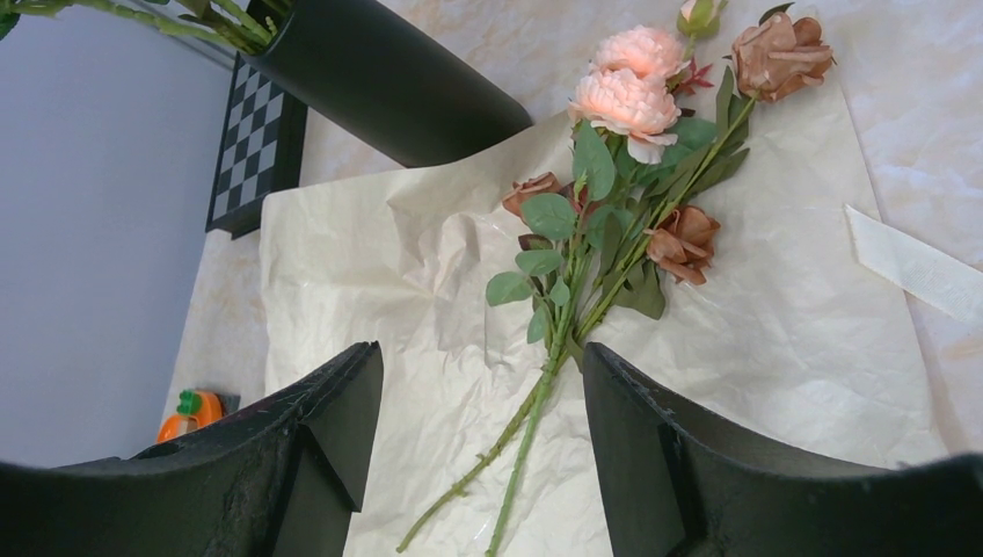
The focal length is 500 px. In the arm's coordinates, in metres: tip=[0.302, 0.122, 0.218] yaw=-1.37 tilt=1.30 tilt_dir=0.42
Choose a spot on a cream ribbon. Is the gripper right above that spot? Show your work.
Cream ribbon: pixel (919, 269)
Going straight down, the gripper lands at: (683, 410)
Error right in the picture ≈ 0.127 m
Error up in the picture ≈ 0.061 m
Picture right, in the arm's axes = (cos(yaw), sin(yaw)) = (cos(-1.37), sin(-1.37)) = (0.199, -0.980)
Picture up, in the arm's axes = (-sin(yaw), cos(yaw)) = (0.980, 0.199)
Move = error right × picture right + error up × picture up = 0.127 × (0.199, -0.980) + 0.061 × (0.980, 0.199) = (0.085, -0.112) m
Goal = tip + move = (0.302, 0.122) + (0.085, -0.112) = (0.387, 0.010) m
Length of the move = √(0.085² + (-0.112)²) = 0.141 m
Lined up (within 0.02 m)? 0.141 ≥ 0.02, so no
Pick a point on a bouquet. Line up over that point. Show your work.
Bouquet: pixel (623, 232)
Going straight down, the gripper lands at: (683, 410)
Error right in the picture ≈ -0.021 m
Error up in the picture ≈ 0.119 m
Picture right, in the arm's axes = (cos(yaw), sin(yaw)) = (cos(-1.37), sin(-1.37)) = (0.199, -0.980)
Picture up, in the arm's axes = (-sin(yaw), cos(yaw)) = (0.980, 0.199)
Move = error right × picture right + error up × picture up = -0.021 × (0.199, -0.980) + 0.119 × (0.980, 0.199) = (0.112, 0.044) m
Goal = tip + move = (0.302, 0.122) + (0.112, 0.044) = (0.414, 0.166) m
Length of the move = √(0.112² + 0.044²) = 0.120 m
Lined up before the move (within 0.02 m)? 0.120 ≥ 0.02, so no
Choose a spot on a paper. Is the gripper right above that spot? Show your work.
Paper: pixel (783, 342)
Going straight down, the gripper lands at: (683, 410)
Error right in the picture ≈ 0.060 m
Error up in the picture ≈ 0.034 m
Picture right, in the arm's axes = (cos(yaw), sin(yaw)) = (cos(-1.37), sin(-1.37)) = (0.199, -0.980)
Picture up, in the arm's axes = (-sin(yaw), cos(yaw)) = (0.980, 0.199)
Move = error right × picture right + error up × picture up = 0.060 × (0.199, -0.980) + 0.034 × (0.980, 0.199) = (0.045, -0.052) m
Goal = tip + move = (0.302, 0.122) + (0.045, -0.052) = (0.347, 0.070) m
Length of the move = √(0.045² + (-0.052)²) = 0.069 m
Lined up (within 0.02 m)? 0.069 ≥ 0.02, so no
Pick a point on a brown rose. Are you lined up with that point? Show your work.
Brown rose: pixel (783, 57)
Going straight down, the gripper lands at: (683, 410)
Error right in the picture ≈ 0.092 m
Error up in the picture ≈ 0.168 m
Picture right, in the arm's axes = (cos(yaw), sin(yaw)) = (cos(-1.37), sin(-1.37)) = (0.199, -0.980)
Picture up, in the arm's axes = (-sin(yaw), cos(yaw)) = (0.980, 0.199)
Move = error right × picture right + error up × picture up = 0.092 × (0.199, -0.980) + 0.168 × (0.980, 0.199) = (0.183, -0.057) m
Goal = tip + move = (0.302, 0.122) + (0.183, -0.057) = (0.485, 0.065) m
Length of the move = √(0.183² + (-0.057)²) = 0.192 m
Lined up (within 0.02 m)? 0.192 ≥ 0.02, so no
